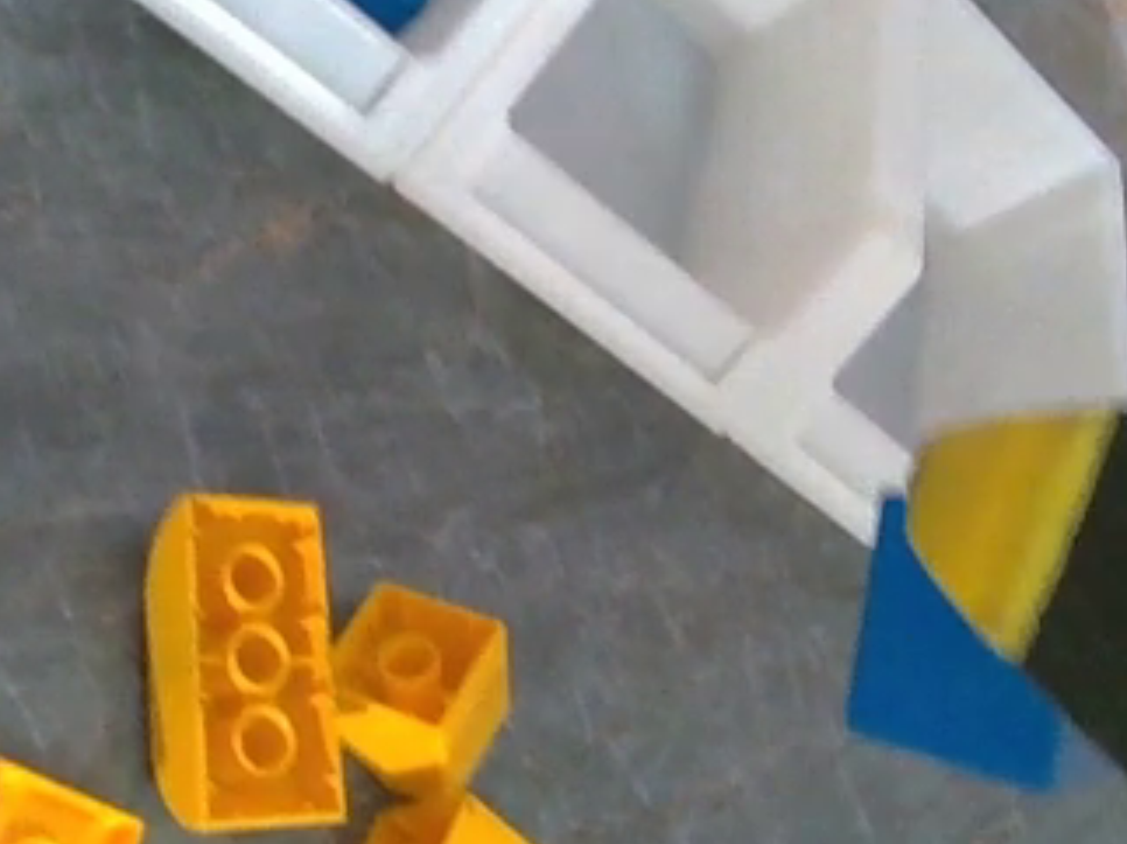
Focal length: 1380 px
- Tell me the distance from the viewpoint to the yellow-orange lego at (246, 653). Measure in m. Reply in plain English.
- Relative to the camera, the yellow-orange lego at (246, 653) sits at a depth of 0.276 metres.
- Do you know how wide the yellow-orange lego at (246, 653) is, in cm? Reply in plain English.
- The width across the yellow-orange lego at (246, 653) works out to 3.6 centimetres.
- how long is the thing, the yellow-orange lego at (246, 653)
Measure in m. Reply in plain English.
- The maximum extent of the yellow-orange lego at (246, 653) is roughly 0.064 metres.
